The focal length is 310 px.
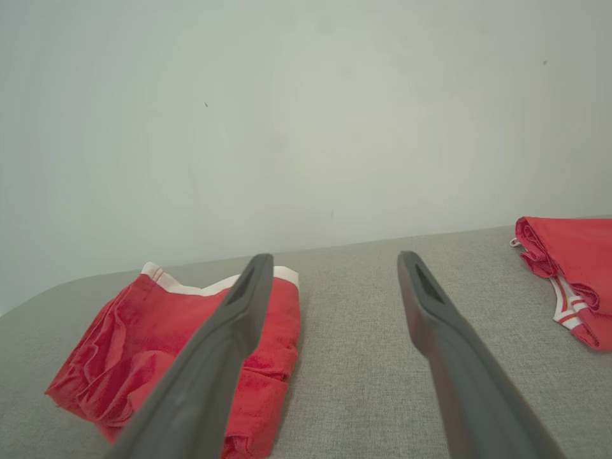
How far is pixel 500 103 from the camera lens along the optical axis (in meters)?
0.498

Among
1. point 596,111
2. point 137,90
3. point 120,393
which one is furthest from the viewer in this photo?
point 137,90

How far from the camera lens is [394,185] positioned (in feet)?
1.931

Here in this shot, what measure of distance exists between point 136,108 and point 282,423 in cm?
66.1

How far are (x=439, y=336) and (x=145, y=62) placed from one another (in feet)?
2.367

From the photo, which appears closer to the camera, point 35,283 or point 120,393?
point 120,393

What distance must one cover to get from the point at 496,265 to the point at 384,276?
124 mm

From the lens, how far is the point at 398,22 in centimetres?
50.1

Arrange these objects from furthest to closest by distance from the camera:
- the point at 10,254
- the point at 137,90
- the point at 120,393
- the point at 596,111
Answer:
the point at 10,254 → the point at 137,90 → the point at 596,111 → the point at 120,393

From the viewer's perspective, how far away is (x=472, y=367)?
0.062 meters

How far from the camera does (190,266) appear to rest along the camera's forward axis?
514mm

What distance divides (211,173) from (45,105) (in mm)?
374

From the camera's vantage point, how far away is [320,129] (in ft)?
1.934

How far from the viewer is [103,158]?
72.4 cm

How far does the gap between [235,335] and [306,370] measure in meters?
0.193

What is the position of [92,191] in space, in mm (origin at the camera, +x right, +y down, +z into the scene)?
(-472, -83, 762)

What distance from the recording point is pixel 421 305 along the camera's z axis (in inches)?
3.25

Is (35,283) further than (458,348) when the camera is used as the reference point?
Yes

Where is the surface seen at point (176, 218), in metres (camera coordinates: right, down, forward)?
(-0.281, -0.022, 0.734)

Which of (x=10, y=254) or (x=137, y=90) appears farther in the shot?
(x=10, y=254)

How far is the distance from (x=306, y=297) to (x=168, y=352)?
5.83 inches

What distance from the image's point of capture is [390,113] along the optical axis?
54.9cm

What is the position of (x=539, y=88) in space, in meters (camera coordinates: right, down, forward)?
(0.377, -0.232, 0.475)
